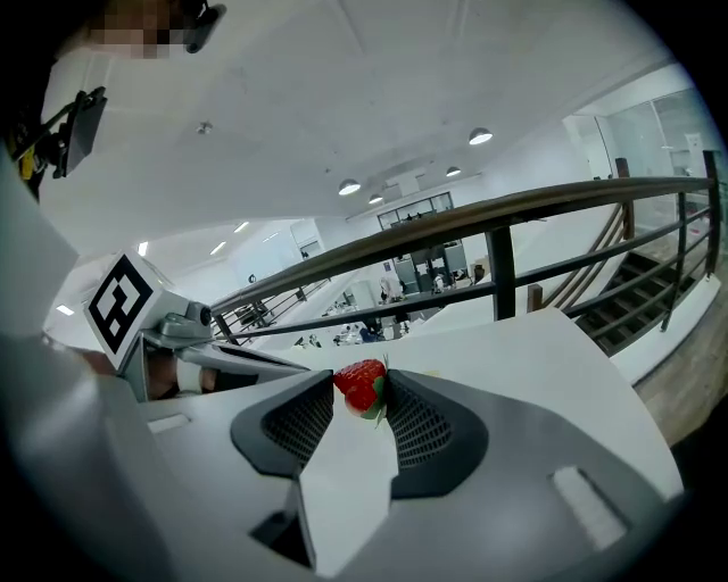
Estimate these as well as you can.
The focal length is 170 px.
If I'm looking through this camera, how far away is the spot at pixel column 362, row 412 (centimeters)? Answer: 8.6 centimeters
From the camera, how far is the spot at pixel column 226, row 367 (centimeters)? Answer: 9.5 centimeters
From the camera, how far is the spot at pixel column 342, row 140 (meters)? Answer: 3.218 meters
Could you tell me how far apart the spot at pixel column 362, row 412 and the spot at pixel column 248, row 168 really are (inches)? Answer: 159.7 inches
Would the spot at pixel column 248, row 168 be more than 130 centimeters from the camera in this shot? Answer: yep
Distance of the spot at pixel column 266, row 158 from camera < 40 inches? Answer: nope
